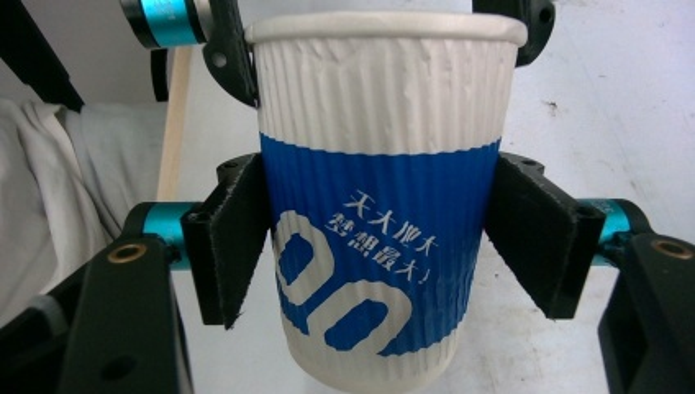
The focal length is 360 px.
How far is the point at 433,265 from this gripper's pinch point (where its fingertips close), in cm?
3.3

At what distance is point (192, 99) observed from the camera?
236 mm

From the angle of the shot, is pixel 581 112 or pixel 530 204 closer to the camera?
pixel 530 204

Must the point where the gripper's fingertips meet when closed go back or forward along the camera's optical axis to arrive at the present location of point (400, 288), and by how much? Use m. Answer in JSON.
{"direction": "back", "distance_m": 0.030}

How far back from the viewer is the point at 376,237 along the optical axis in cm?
7.7

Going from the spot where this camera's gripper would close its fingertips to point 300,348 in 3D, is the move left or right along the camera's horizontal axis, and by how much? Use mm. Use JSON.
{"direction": "left", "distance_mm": 21}

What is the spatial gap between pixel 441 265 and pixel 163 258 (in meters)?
0.06

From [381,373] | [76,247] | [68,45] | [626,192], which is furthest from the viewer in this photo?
[68,45]

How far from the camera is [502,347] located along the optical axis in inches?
7.40

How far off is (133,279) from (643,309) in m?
0.08

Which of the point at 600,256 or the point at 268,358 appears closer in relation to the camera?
the point at 600,256

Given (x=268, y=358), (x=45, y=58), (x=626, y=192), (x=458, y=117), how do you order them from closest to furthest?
(x=458, y=117) < (x=268, y=358) < (x=626, y=192) < (x=45, y=58)

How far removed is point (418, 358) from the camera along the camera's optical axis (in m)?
0.09

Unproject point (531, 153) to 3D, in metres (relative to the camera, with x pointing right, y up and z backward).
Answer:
(0.125, 0.029, -0.241)

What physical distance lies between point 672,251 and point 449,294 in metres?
0.04

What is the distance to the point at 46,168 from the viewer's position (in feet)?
0.89

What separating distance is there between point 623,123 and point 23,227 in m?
0.43

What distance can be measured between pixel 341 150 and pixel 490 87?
0.03m

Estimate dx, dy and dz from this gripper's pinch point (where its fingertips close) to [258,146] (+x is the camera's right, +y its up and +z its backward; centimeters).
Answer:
(-6.5, 3.8, -11.3)

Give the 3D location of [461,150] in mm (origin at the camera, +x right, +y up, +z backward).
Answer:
(24, 10, -75)

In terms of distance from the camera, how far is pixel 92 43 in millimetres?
1002

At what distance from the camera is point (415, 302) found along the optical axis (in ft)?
0.28

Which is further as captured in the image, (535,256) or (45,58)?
(45,58)

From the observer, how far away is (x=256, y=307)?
186 mm

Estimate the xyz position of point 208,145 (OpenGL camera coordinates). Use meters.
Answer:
(-0.087, 0.032, -0.223)

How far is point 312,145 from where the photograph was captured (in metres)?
0.07

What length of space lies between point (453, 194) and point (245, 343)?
0.15m
